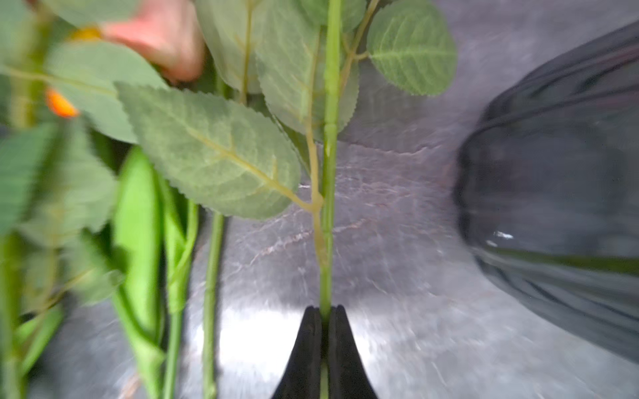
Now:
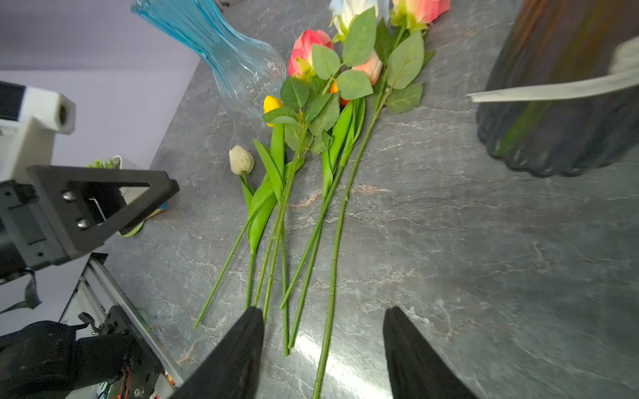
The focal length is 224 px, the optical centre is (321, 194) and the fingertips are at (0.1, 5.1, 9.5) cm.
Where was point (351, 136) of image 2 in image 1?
[176, 239]
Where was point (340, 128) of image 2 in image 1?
[135, 228]
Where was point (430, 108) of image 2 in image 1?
[347, 143]
